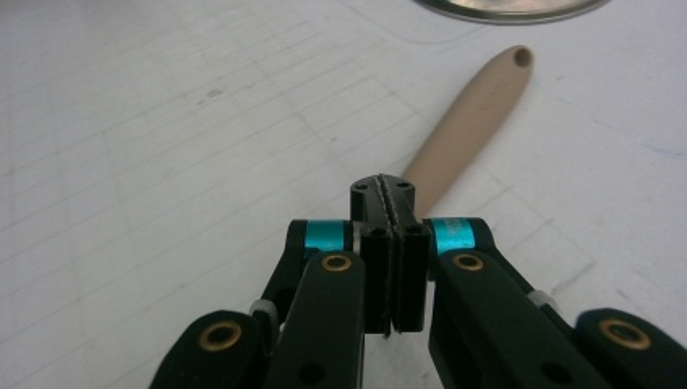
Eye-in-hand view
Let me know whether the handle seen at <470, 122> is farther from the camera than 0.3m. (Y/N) N.
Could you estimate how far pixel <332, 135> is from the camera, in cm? Estimated at 17.3cm.
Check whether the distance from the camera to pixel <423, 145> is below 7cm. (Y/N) N.
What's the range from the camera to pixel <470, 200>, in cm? Roughly 14.2cm.
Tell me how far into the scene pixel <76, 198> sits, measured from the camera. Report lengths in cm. Around 16.9cm.
